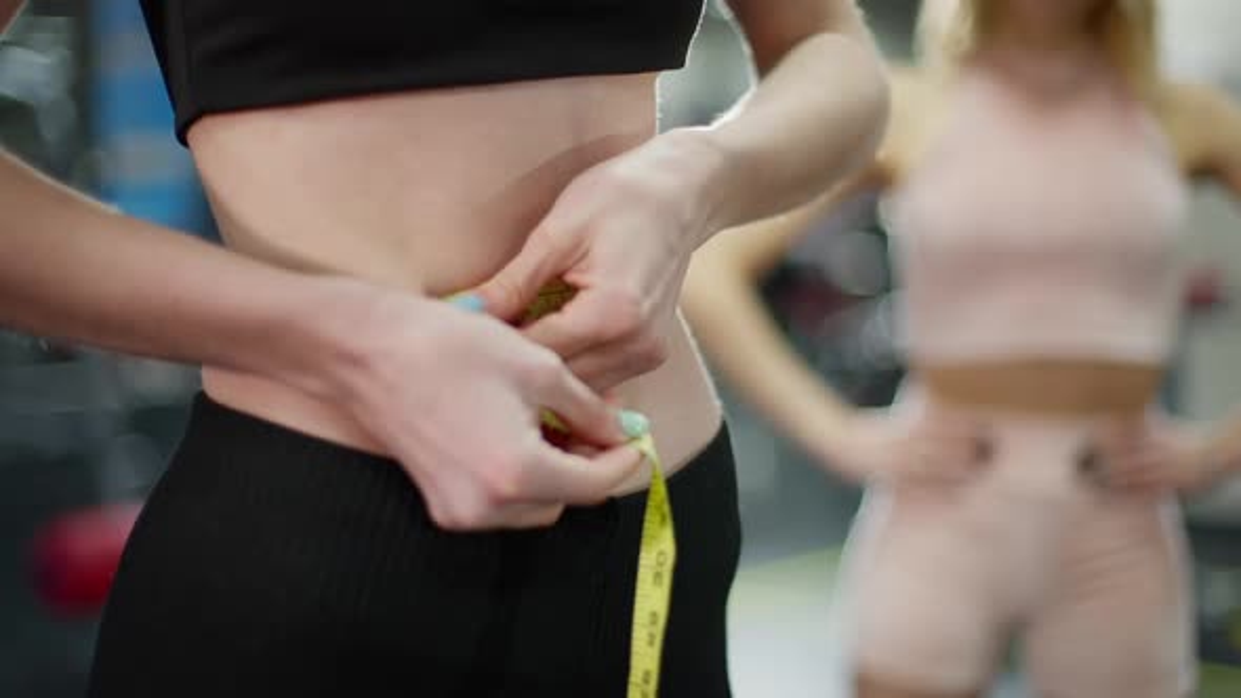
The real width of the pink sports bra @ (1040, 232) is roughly 29 cm.
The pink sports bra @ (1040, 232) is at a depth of 227 cm.
